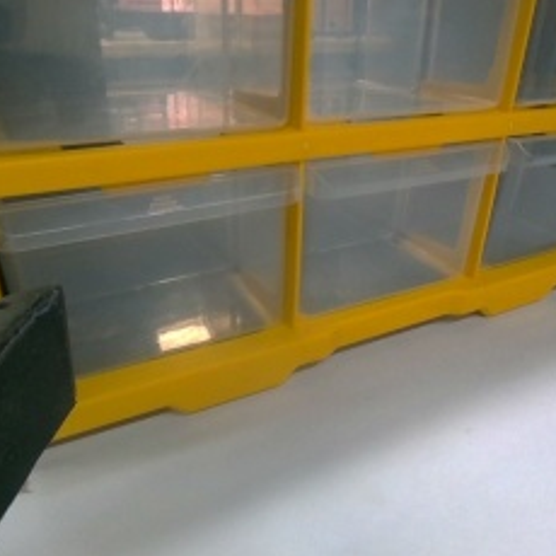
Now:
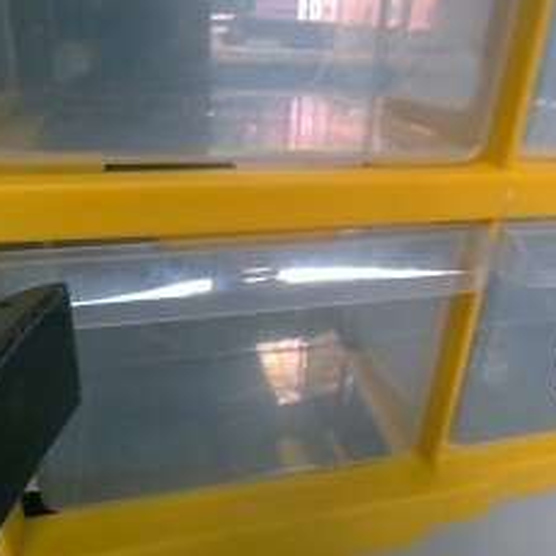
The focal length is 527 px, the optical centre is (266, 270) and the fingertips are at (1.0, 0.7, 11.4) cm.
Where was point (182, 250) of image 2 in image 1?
[116, 193]
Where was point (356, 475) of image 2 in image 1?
[246, 340]
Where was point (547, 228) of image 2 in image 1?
[333, 163]
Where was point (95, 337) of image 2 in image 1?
[69, 249]
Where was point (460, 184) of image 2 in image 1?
[276, 142]
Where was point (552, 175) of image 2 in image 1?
[330, 132]
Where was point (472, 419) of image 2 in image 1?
[312, 295]
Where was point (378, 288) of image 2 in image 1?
[238, 206]
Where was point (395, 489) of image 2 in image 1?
[270, 343]
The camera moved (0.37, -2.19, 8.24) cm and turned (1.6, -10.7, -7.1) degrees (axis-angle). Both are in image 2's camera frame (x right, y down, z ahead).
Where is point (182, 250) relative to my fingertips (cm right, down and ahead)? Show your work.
Match in image 1: (116, 193)
Lens distortion: small
Without the rotation = (116, 193) rotated by (-1.6, 10.7, 7.1) degrees = (228, 199)
Disparity in y = 199 - 250 = -51 px
Pixels from centre = 199 - 270 = -71 px
Depth = (focal length * move down - pixels from centre * move ahead) / disparity = (527 * (-2.19) - (-71) * 8.24) / (-51) = (-1154.13 - (-585.04)) / (-51) = -569.09 / (-51) = 11.2 cm
Right of the camera = (x - centre x) * depth / focal length = (182 - 266) * 11.2 / 527 = -1.8 cm
Down from the camera = (y - centre y) * depth / focal length = (250 - 270) * 11.2 / 527 = -0.4 cm
From the fingertips = (right, down, depth) - fingertips = (-1.8, -0.4, 11.2) - (1.0, 0.7, 11.4) = (-2.8, -1.1, -0.2) cm
Is that point where the fingertips would close? maybe
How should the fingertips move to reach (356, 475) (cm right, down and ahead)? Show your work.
Match in image 1: (246, 340)
Lens distortion: small
Without the rotation = (246, 340) rotated by (-1.6, 10.7, 7.1) degrees = (335, 359)
Disparity in y = 359 - 475 = -116 px
Pixels from centre = 359 - 270 = 89 px
Depth = (focal length * move down - pixels from centre * move ahead) / disparity = (527 * (-2.19) - 89 * 8.24) / (-116) = (-1154.13 - 733.36) / (-116) = -1887.49 / (-116) = 16.3 cm
Right of the camera = (x - centre x) * depth / focal length = (356 - 266) * 16.3 / 527 = 2.8 cm
Down from the camera = (y - centre y) * depth / focal length = (475 - 270) * 16.3 / 527 = 6.3 cm
From the fingertips = (right, down, depth) - fingertips = (2.8, 6.3, 16.3) - (1.0, 0.7, 11.4) = (1.8, 5.6, 4.9) cm
Is that point where the fingertips would close? no
